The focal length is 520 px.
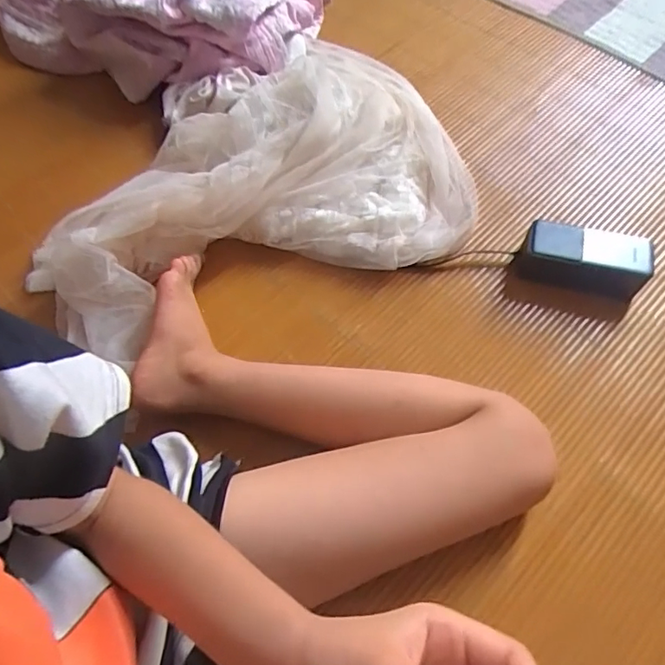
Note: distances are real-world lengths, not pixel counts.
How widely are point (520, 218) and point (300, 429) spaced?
464 mm

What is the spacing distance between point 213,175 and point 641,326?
50.2cm

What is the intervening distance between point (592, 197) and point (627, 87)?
0.640 ft

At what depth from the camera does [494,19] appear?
2.828 feet

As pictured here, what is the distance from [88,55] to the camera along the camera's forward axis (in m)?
0.811

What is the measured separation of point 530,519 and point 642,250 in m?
0.308

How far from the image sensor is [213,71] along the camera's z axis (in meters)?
0.777

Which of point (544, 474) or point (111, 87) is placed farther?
point (111, 87)

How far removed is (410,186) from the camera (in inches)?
26.02

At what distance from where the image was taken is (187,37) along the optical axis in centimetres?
73.5

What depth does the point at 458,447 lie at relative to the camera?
0.420 meters

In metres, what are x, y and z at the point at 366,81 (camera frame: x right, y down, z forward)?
(0.047, -0.346, 0.714)

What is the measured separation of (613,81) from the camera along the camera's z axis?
803 mm

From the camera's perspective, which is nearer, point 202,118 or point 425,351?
point 425,351

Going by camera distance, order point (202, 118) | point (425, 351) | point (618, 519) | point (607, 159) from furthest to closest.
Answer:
point (607, 159)
point (202, 118)
point (425, 351)
point (618, 519)

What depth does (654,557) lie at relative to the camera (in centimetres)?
45.5

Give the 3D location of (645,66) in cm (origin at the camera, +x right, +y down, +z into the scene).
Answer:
(49.0, -41.7, 81.1)

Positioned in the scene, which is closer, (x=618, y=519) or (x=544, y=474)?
(x=544, y=474)

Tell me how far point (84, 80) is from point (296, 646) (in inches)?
36.24

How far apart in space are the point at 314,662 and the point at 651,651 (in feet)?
1.192

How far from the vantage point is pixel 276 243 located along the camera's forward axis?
625mm

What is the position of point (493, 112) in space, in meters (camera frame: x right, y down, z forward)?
(0.239, -0.326, 0.767)

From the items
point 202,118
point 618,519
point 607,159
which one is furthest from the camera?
point 607,159
